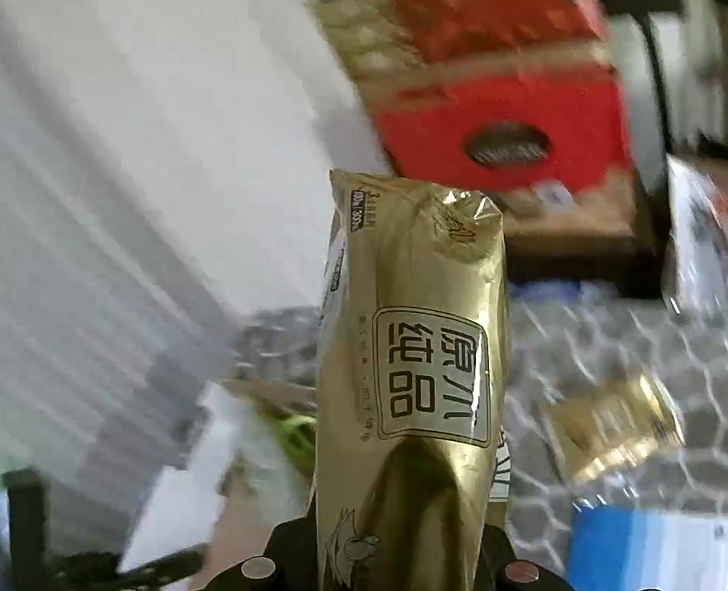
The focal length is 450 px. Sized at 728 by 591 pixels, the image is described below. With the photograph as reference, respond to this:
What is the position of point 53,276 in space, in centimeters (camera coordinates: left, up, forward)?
(35.4, 3.8, 41.9)

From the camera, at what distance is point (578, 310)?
0.30 metres

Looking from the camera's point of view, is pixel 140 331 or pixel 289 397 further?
pixel 140 331

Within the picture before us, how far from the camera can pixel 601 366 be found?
0.26 metres

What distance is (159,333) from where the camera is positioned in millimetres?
526

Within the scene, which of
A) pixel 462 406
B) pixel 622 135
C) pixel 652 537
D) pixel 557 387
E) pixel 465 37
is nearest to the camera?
pixel 462 406

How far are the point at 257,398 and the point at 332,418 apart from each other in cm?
24.9

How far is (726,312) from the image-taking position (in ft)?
0.79

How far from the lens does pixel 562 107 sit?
474 millimetres

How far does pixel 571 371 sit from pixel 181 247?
1.237 feet

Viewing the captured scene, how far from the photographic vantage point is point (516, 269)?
2.178 feet

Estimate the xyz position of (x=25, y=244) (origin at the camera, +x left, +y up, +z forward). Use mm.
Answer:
(370, 74, 384)

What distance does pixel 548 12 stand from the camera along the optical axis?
0.46m

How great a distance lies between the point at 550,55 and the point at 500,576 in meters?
0.62

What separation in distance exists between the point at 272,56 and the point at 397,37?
20.2cm

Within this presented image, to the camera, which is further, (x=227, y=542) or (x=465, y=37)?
(x=465, y=37)

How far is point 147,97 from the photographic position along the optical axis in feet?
1.26

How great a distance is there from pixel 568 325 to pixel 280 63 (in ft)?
1.54

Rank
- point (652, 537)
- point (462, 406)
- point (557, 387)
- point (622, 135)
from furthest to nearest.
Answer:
point (622, 135)
point (557, 387)
point (652, 537)
point (462, 406)

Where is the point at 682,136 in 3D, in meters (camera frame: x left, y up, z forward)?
(-0.687, 0.388, 0.757)

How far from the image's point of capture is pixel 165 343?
1.766ft

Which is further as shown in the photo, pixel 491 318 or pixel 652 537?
pixel 652 537

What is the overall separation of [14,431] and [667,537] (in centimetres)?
63.3
